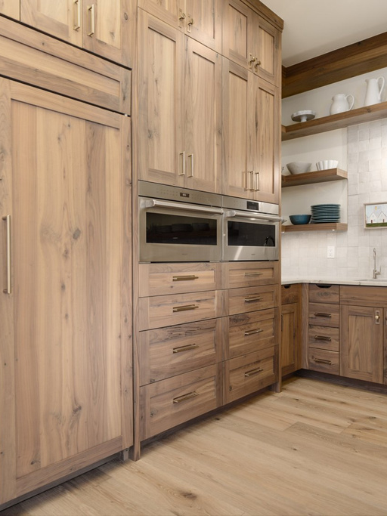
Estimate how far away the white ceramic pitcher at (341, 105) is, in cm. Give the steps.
Endpoints: (331, 104), (354, 104)
Physical size ≈ 21.0 cm
Size in pixels = 354 − 331 = 23 px
Focal length ≈ 400 px
Distance from the camera = focal length × physical size ÷ size in pixels = 400 × 21.0 ÷ 23 = 365.2 cm
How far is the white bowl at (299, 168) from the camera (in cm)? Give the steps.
Endpoints: (286, 167), (312, 164)
Physical size ≈ 24.6 cm
Size in pixels = √((312 − 286)² + (167 − 164)²) = 26 px
Distance from the camera = focal length × physical size ÷ size in pixels = 400 × 24.6 ÷ 26 = 378.5 cm
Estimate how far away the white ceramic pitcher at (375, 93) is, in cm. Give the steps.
Endpoints: (376, 77), (373, 105)
Physical size ≈ 23.8 cm
Size in pixels = √((376 − 373)² + (105 − 77)²) = 28 px
Distance from the camera = focal length × physical size ÷ size in pixels = 400 × 23.8 ÷ 28 = 340.0 cm
